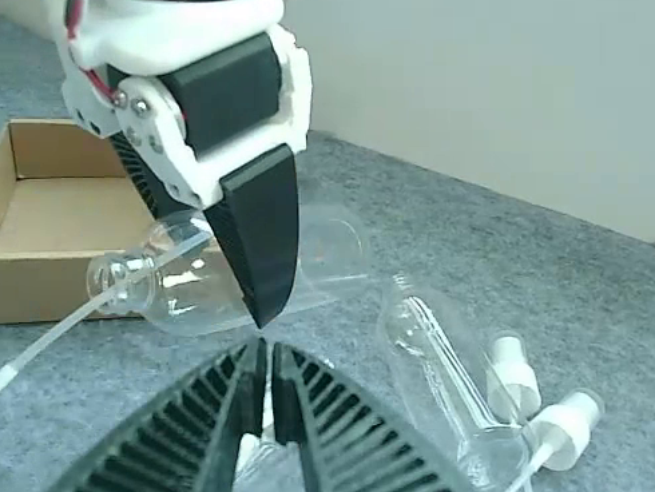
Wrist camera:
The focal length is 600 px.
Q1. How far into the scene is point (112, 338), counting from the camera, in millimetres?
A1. ~285 mm

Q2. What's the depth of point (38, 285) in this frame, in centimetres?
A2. ~27.1 cm

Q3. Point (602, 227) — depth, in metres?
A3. ~0.431 m

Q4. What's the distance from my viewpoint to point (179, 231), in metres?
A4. ~0.201 m

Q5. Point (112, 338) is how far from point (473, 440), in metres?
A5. ~0.171 m

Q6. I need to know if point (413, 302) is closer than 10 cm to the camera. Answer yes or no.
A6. no

